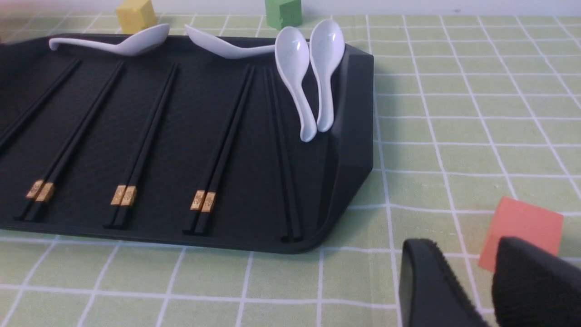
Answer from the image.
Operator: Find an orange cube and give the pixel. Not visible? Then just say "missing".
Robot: (522, 224)
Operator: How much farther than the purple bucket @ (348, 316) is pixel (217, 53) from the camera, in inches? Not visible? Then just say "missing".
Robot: missing
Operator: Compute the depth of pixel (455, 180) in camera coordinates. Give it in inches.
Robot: 14.1 inches
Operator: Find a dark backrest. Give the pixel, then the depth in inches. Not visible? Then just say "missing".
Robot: missing
